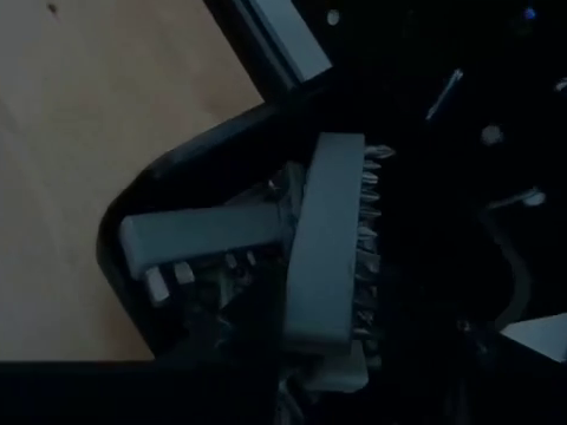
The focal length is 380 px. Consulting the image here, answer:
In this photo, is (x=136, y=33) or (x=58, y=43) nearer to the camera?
(x=58, y=43)

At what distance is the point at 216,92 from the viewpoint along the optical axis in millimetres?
215

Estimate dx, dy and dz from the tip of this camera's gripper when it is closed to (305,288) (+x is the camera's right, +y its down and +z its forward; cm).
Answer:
(-0.6, 0.1, -0.4)

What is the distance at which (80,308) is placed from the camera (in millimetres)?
136

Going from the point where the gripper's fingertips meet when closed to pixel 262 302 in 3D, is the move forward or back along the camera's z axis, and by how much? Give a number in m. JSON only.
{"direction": "back", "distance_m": 0.029}

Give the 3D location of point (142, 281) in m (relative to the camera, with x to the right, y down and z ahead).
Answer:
(-0.040, 0.020, 0.109)

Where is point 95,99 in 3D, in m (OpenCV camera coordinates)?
(-0.085, -0.051, 0.174)

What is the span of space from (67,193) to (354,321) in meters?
0.119

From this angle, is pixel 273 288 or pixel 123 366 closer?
pixel 123 366

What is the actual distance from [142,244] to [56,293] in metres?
0.054

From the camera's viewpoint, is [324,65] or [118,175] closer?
[118,175]

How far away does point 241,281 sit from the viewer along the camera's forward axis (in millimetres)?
117

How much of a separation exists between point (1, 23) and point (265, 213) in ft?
0.481

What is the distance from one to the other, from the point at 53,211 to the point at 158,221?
63mm

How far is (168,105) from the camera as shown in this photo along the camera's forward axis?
7.64 inches

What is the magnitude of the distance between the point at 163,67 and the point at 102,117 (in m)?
0.049

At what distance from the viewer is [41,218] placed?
0.466 ft

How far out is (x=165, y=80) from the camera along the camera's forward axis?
0.200 metres

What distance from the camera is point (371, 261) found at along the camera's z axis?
12.2 cm

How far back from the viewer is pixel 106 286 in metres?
0.144

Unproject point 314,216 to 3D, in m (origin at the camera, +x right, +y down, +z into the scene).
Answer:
(0.010, 0.001, 0.119)

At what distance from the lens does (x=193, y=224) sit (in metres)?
0.113

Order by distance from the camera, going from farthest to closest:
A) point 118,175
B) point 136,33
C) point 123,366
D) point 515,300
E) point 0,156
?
point 136,33, point 118,175, point 0,156, point 515,300, point 123,366

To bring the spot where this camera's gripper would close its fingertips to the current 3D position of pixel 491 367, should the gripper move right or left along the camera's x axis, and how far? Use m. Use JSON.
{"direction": "right", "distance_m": 0.018}

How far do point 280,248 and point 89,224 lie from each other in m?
0.078

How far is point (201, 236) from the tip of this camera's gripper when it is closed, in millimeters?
39

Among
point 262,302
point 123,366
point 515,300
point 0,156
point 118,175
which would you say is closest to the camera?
point 123,366
